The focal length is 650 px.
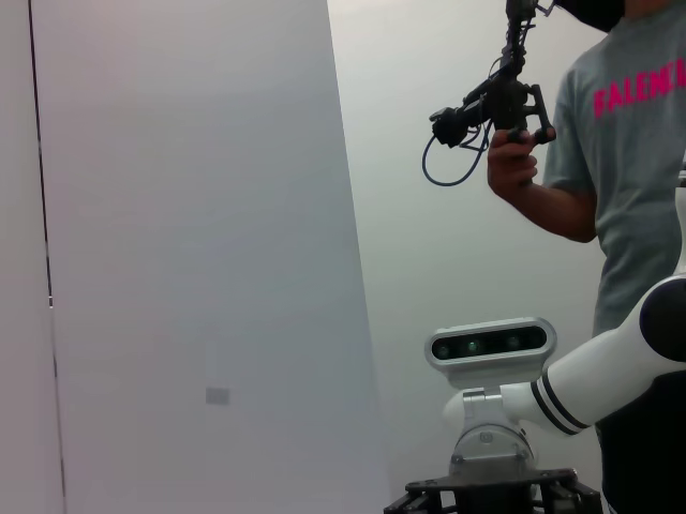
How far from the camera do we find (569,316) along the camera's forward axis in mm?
2079

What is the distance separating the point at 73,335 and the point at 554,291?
1624 mm

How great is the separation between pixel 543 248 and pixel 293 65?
142.0cm

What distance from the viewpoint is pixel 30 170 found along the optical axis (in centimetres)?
82.0

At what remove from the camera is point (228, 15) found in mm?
885

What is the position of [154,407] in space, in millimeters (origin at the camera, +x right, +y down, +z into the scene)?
(-224, 184, 815)

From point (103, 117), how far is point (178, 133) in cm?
9.8

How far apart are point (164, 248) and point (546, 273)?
1.52 meters

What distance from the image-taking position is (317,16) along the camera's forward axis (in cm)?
89.8

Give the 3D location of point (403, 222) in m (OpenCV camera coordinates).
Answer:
(0.217, -0.121, 2.087)

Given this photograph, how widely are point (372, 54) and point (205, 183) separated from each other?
1.54m

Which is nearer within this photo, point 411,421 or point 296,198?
point 296,198

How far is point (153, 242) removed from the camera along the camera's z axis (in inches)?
33.10

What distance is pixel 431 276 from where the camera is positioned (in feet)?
6.80

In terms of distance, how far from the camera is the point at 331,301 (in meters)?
0.85

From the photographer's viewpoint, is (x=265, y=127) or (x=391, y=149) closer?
(x=265, y=127)

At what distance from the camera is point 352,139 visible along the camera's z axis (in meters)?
2.15

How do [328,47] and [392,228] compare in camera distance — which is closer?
[328,47]

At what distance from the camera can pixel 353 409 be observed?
83.4 centimetres

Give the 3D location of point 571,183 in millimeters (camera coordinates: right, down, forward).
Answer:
(373, -121, 1038)

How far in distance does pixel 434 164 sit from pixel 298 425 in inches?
58.62
